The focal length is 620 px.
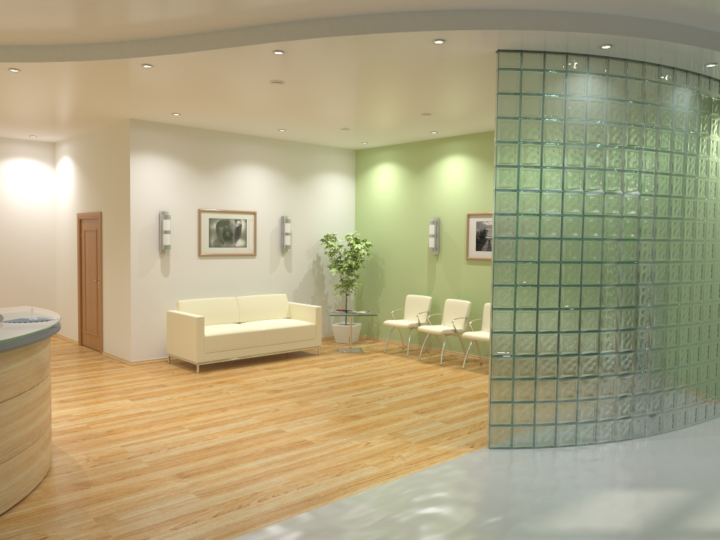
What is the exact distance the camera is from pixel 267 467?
4.83 metres

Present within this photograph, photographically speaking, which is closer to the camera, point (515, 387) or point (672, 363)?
point (515, 387)

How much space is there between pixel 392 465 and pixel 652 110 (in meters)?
3.81

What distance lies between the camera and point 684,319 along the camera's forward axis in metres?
5.90

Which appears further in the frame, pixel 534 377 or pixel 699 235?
pixel 699 235

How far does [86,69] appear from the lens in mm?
5937

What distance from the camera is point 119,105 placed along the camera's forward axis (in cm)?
753

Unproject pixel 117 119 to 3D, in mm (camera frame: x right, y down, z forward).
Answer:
(-3292, -2044, 8451)

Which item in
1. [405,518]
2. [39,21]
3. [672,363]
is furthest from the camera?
[672,363]

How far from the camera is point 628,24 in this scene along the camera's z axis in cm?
476

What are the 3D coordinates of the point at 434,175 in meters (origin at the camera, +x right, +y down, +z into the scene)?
(1.17, -1.49, 9.82)

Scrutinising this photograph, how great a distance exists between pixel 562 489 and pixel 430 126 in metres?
5.53

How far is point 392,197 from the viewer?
34.5 ft

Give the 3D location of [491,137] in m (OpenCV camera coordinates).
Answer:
(1.90, -1.91, 9.00)

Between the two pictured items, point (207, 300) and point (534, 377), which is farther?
point (207, 300)

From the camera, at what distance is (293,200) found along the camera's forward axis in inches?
405

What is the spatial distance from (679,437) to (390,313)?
5525 millimetres

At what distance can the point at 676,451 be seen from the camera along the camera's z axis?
5.32 m

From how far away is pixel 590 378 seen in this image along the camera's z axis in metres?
5.43

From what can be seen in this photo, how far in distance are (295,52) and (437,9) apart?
1.29 m

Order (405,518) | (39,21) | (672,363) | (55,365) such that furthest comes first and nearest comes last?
(55,365) → (672,363) → (39,21) → (405,518)

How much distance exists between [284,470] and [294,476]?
5.6 inches

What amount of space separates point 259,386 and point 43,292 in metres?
5.47
